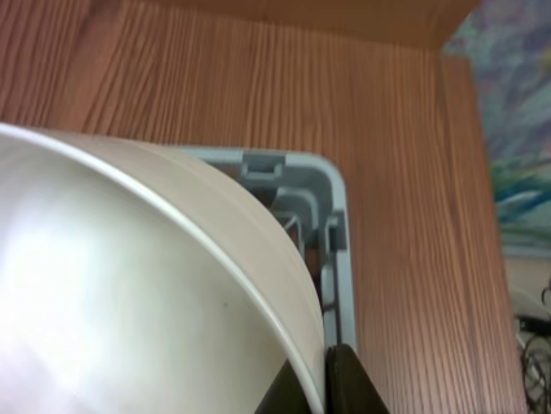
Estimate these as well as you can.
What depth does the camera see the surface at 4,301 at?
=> 13.8 centimeters
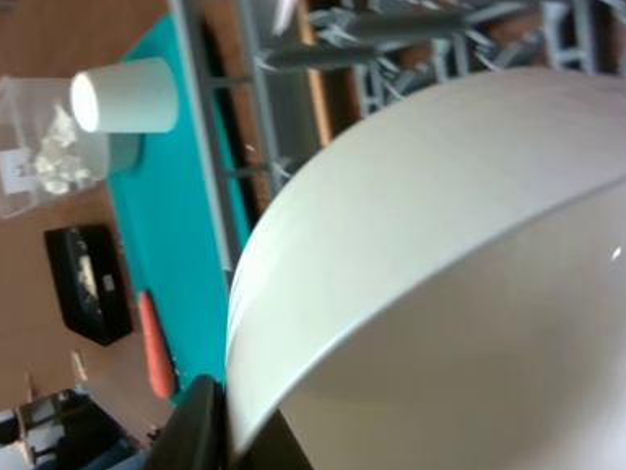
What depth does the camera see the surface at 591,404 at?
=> 14.8 centimeters
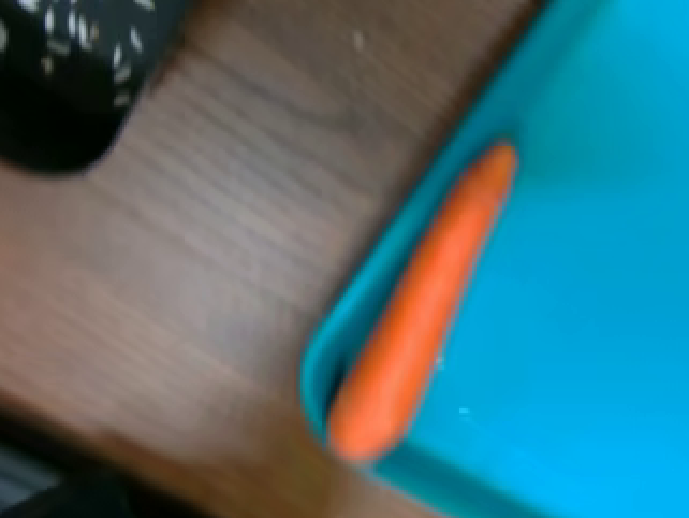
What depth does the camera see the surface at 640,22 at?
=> 20.9 centimeters
